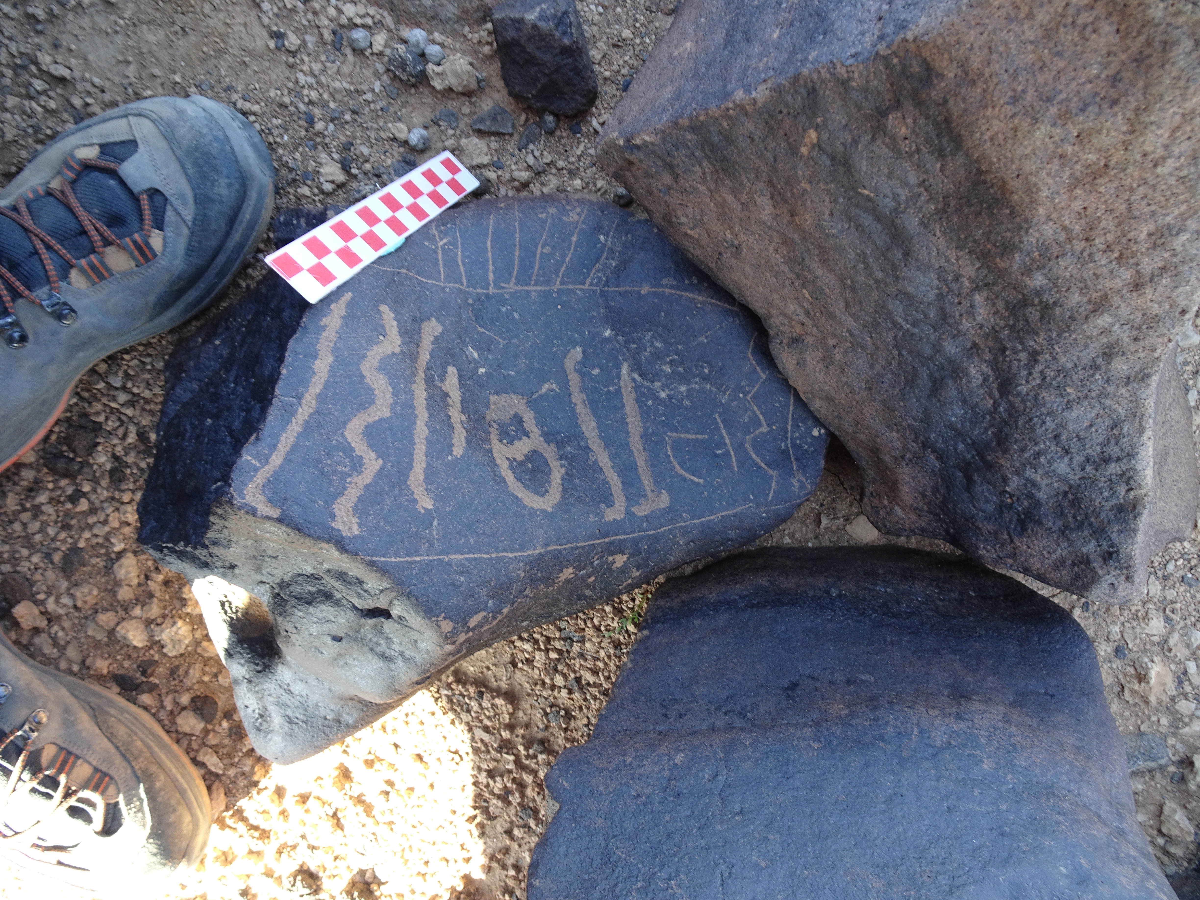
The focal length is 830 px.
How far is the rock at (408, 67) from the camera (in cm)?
48.6
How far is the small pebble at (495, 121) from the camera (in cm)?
50.1
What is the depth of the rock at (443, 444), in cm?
43.8
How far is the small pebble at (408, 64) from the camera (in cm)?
48.6
